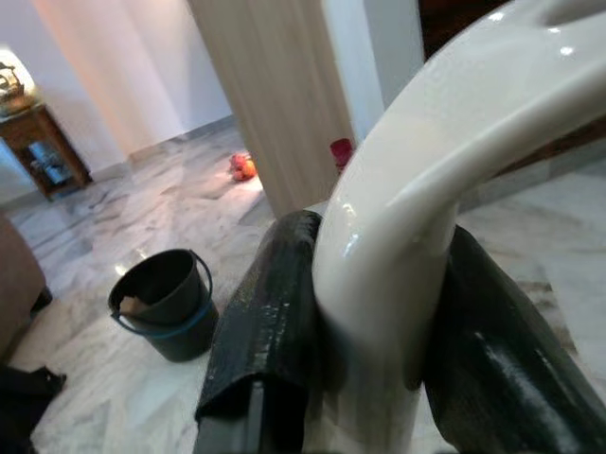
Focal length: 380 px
How much distance separates the camera from the surface at (x=96, y=435)?
Answer: Close to 41.4 inches.
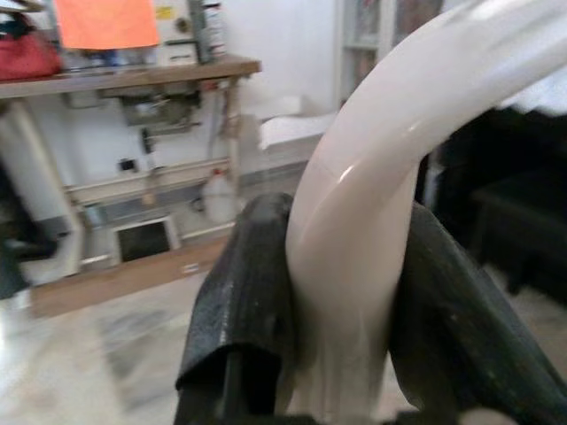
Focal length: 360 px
How much distance separates the camera from the surface at (x=326, y=377)?
Answer: Close to 2.8 inches.
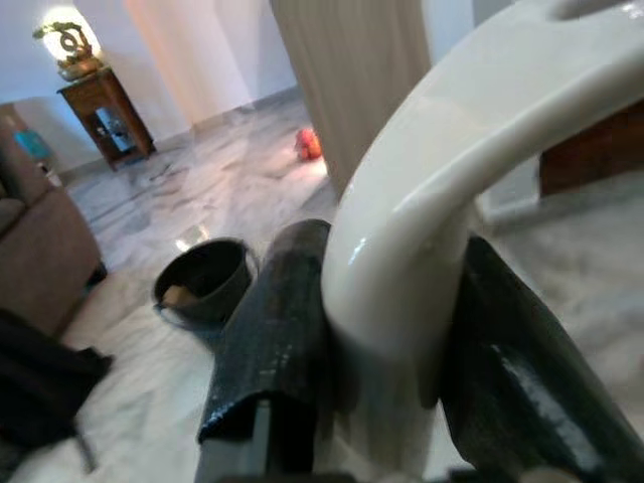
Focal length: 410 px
How much distance separates the camera from the surface at (x=406, y=460)?
Answer: Close to 3.1 inches.
